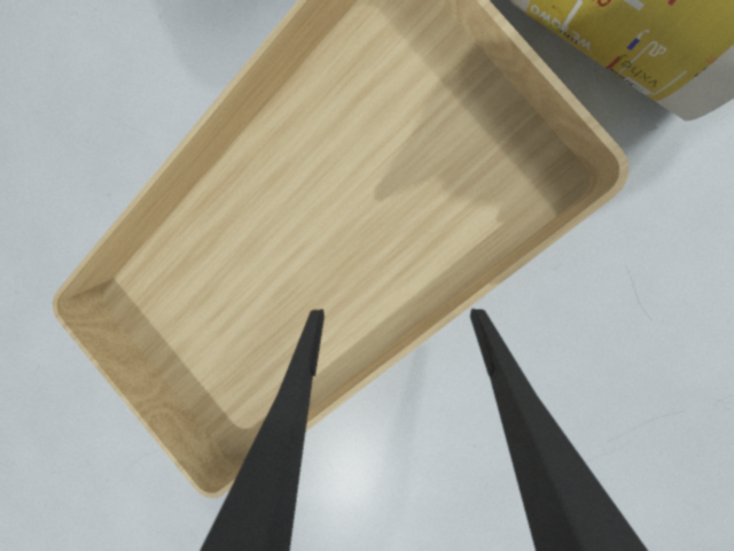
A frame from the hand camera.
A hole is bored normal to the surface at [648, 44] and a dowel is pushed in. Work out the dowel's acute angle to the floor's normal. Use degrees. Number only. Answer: 63
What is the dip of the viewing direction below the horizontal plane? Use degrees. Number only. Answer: 76
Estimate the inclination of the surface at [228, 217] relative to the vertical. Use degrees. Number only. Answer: 90
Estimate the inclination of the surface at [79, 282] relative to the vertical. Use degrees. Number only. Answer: 1
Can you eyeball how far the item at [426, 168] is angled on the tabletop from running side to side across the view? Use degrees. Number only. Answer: 41
